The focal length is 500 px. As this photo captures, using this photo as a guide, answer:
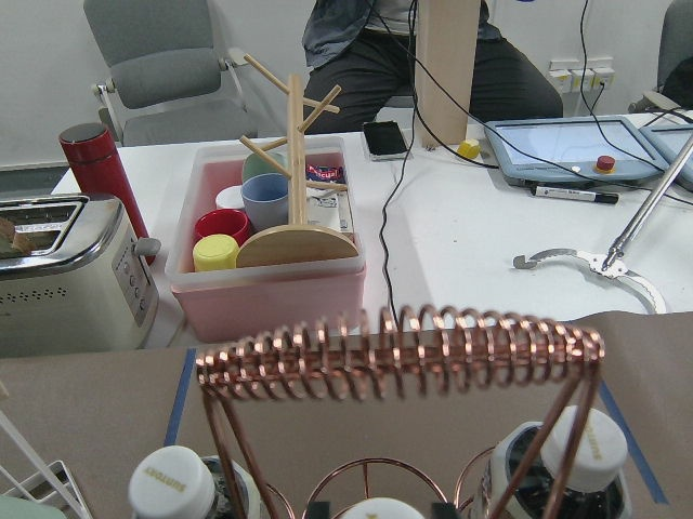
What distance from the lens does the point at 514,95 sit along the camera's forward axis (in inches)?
46.81

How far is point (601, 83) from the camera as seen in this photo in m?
2.294

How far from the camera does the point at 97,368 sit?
20.34 inches

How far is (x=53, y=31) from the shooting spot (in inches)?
75.95

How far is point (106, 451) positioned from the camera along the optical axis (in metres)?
0.445

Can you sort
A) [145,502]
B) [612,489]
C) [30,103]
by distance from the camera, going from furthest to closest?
[30,103] > [612,489] > [145,502]

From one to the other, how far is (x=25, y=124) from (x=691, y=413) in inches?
99.02

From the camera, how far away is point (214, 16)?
77.41 inches

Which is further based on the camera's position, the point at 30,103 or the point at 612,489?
the point at 30,103

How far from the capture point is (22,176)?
90.62 inches

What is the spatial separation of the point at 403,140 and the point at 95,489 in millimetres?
855

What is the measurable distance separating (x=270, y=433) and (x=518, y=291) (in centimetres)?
43.3

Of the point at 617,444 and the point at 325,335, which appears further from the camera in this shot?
the point at 617,444

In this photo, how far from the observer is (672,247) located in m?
0.783

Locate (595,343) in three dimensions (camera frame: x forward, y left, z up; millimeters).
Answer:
(107, -52, -17)

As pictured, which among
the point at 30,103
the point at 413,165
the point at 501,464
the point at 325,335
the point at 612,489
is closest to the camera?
the point at 325,335

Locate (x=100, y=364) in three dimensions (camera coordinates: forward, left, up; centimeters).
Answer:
(52.0, 25.5, -10.6)

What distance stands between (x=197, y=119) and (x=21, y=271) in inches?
60.50

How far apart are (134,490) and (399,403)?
308mm

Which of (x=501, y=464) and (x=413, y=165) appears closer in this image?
(x=501, y=464)

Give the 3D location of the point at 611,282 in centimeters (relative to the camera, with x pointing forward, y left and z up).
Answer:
(73.0, -38.3, -3.0)

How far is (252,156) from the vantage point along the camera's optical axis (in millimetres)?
792

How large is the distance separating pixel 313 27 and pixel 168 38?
87.4 centimetres
